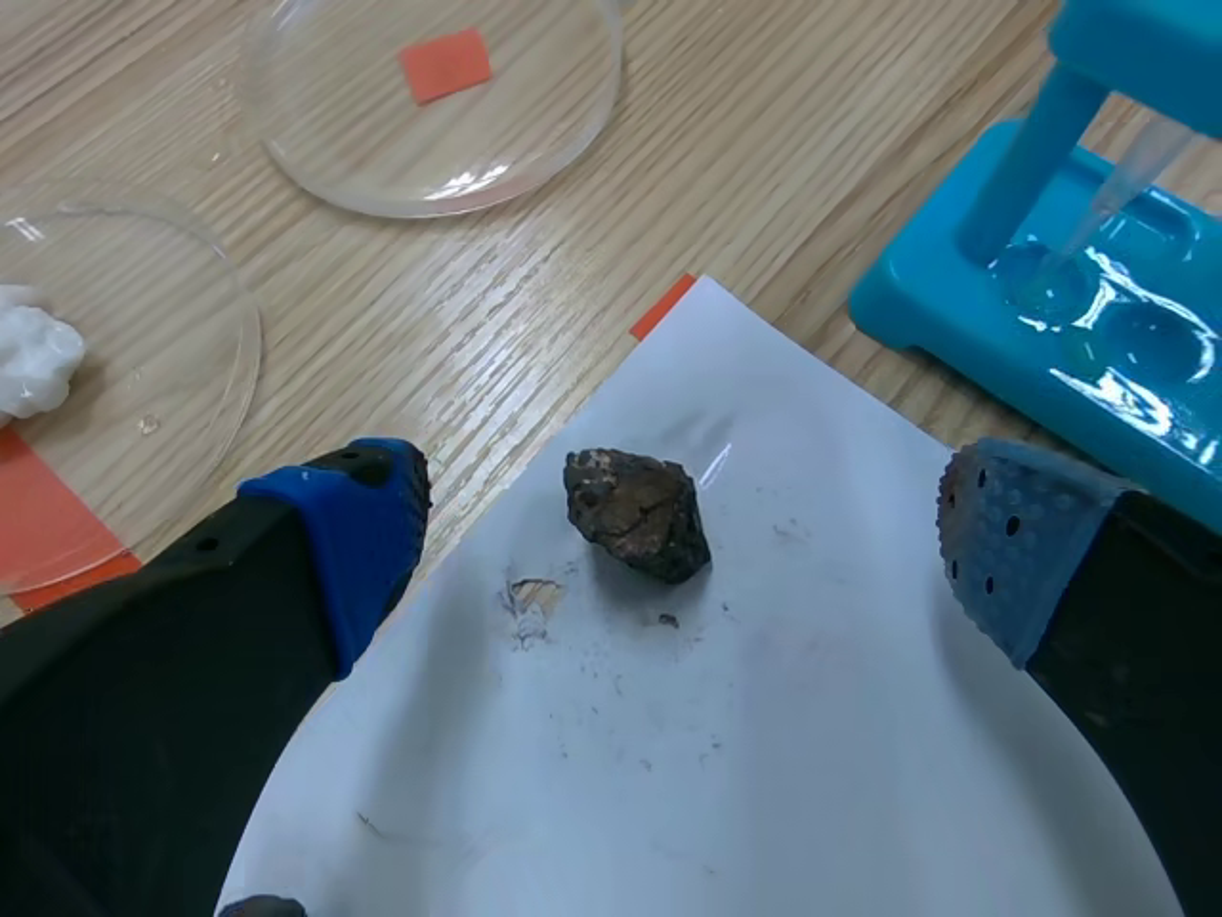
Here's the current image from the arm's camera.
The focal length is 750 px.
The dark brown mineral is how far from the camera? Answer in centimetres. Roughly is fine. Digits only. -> 12
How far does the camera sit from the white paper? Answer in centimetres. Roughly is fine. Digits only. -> 12
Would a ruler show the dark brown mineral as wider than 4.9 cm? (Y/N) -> N
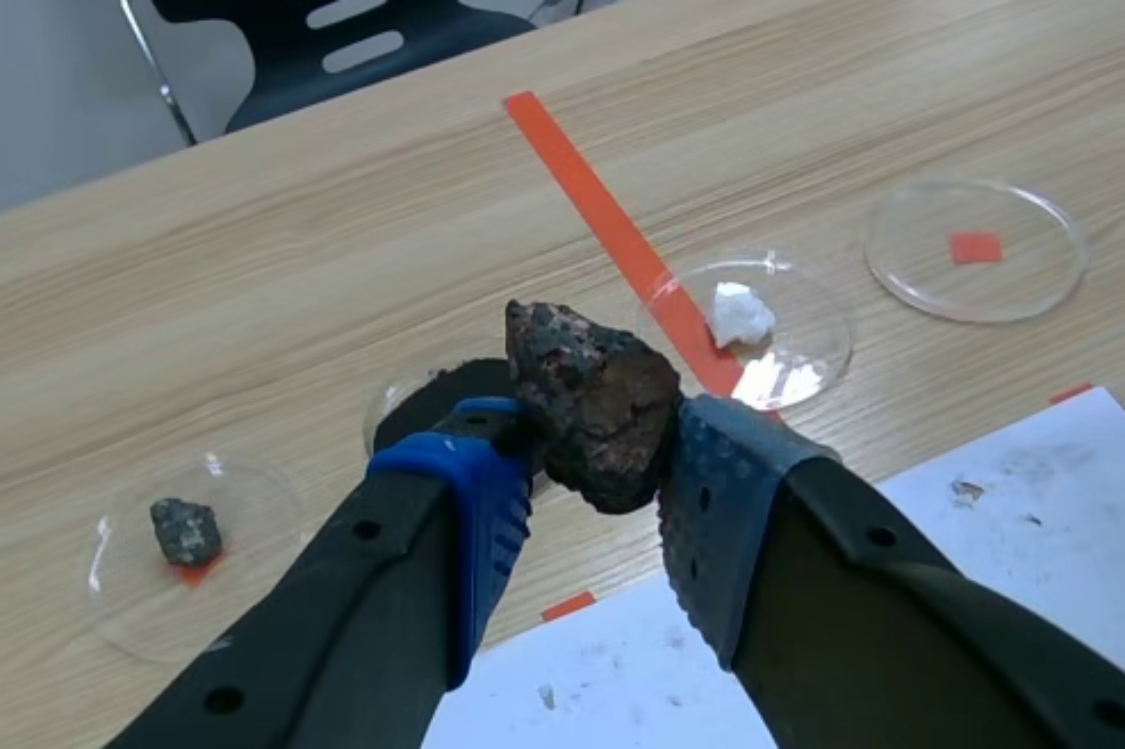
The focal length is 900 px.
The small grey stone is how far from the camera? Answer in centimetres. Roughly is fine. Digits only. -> 35
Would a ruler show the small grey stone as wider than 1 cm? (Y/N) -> Y
